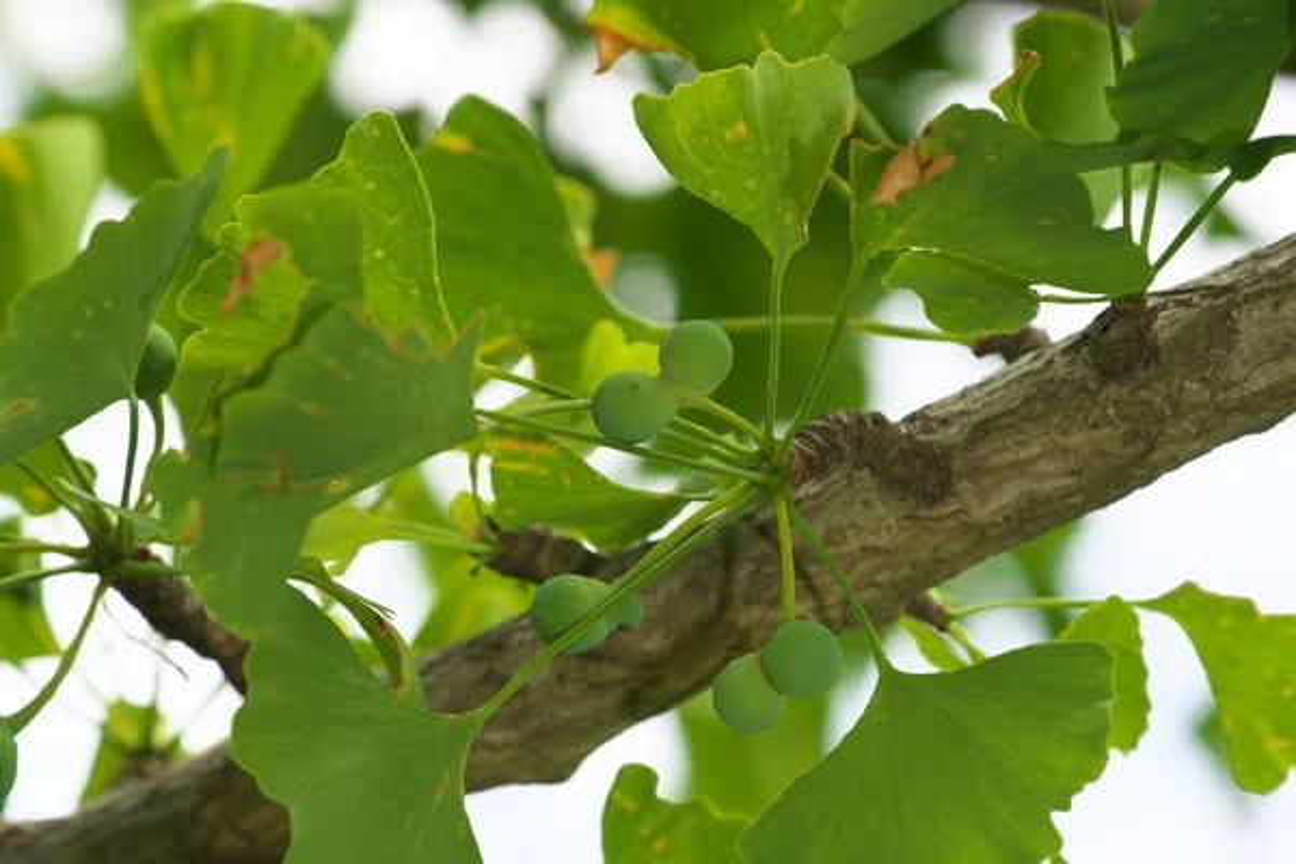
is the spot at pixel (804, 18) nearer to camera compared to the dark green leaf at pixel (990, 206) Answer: no
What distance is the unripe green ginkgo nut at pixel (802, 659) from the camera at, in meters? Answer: 0.558 meters
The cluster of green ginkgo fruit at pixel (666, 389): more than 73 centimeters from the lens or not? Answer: no
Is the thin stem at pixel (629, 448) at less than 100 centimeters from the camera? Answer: yes
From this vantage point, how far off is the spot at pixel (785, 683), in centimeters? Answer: 55.9 centimeters
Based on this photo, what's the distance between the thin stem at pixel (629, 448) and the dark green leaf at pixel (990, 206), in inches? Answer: 3.9 inches
